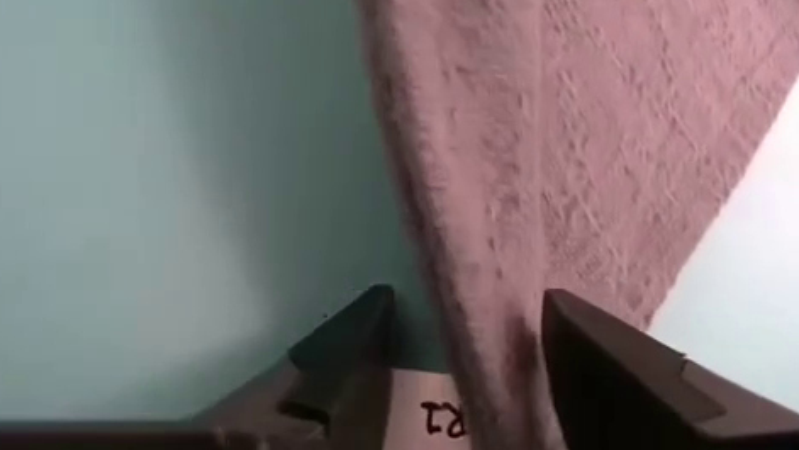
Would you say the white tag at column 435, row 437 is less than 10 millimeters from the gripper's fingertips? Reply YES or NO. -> NO
